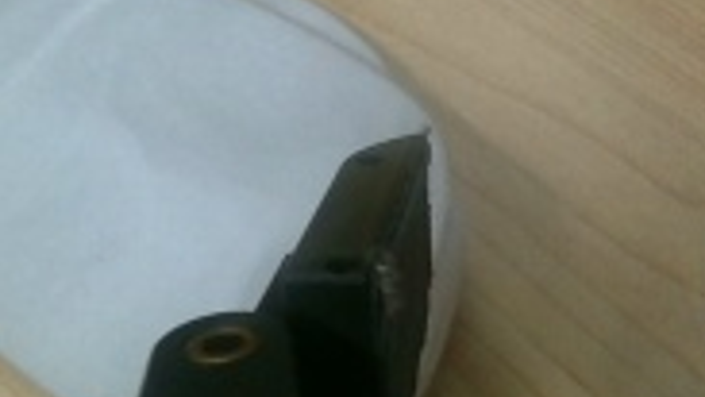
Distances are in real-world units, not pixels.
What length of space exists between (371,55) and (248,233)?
4.6 centimetres

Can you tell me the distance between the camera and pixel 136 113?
0.184 m

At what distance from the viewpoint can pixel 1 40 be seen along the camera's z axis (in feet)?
0.644

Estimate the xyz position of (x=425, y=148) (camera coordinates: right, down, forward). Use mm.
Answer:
(9, -6, 104)

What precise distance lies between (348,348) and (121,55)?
0.130m

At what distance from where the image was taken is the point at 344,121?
0.176 m

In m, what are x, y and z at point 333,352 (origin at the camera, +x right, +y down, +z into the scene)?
(-0.001, 0.014, 0.077)

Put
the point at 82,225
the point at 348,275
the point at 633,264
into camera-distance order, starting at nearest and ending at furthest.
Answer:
the point at 348,275
the point at 633,264
the point at 82,225

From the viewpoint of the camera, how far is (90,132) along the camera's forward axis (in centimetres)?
18.5

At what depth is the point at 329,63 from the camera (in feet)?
0.591

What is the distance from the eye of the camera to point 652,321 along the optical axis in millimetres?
157

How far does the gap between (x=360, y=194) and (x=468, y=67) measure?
9.7cm

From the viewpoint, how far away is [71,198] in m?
0.183

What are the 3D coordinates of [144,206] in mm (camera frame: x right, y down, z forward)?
(-41, 1, 179)

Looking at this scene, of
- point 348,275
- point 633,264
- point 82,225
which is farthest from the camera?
point 82,225

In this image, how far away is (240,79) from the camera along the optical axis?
182 millimetres

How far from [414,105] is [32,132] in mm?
80

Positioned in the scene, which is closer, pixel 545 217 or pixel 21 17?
pixel 545 217

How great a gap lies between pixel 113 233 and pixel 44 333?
23 mm

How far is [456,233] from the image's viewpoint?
0.548ft

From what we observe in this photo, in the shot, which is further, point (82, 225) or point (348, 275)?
point (82, 225)
